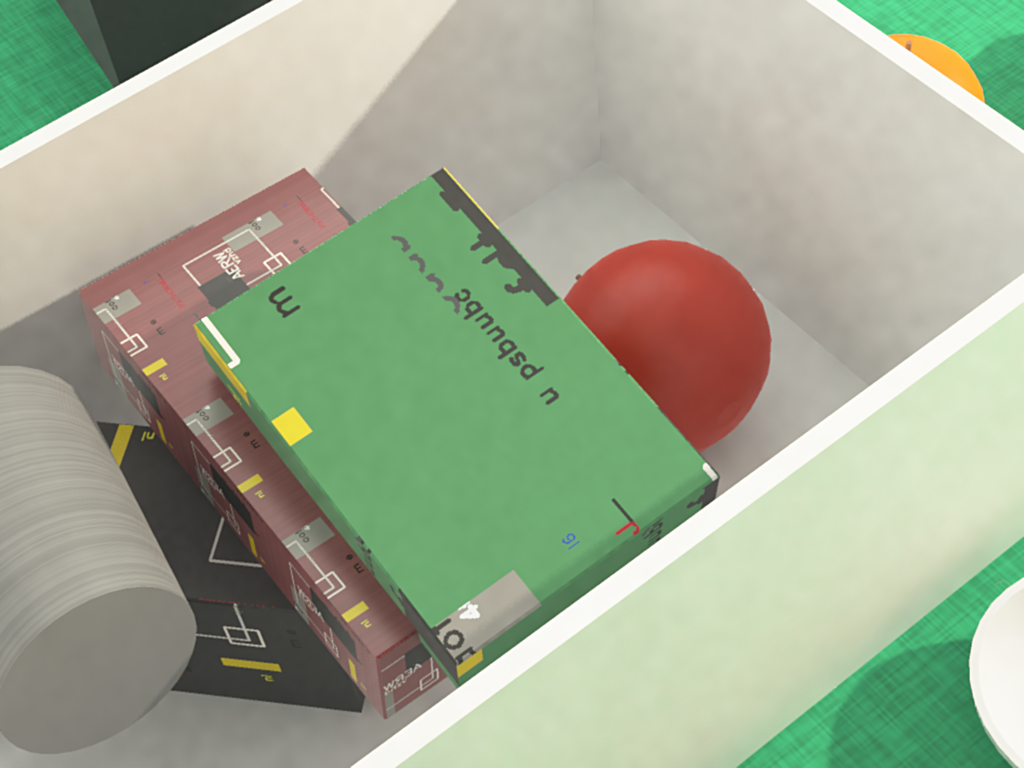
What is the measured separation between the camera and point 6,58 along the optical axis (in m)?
0.85

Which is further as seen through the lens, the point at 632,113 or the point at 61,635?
the point at 632,113

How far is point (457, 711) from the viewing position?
43.1 centimetres

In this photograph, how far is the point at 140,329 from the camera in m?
0.57

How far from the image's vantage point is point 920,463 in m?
0.52

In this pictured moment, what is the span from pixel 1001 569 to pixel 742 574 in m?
0.19

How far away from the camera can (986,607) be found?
62.6cm

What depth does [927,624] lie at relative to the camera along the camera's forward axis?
2.046 feet

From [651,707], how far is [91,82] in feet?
1.55

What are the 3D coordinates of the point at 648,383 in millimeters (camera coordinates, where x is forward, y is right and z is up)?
(611, 48, 0)

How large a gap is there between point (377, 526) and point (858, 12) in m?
0.43

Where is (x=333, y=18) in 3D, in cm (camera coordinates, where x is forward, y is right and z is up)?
(61.2, -6.3, 13.0)

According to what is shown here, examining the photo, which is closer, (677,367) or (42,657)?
(42,657)

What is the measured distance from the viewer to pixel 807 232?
0.66 m

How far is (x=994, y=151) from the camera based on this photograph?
53.9 centimetres

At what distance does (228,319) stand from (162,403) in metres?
0.05

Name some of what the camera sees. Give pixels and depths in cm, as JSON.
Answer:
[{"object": "box", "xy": [455, 422], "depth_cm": 52.0}]

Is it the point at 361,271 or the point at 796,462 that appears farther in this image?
the point at 361,271
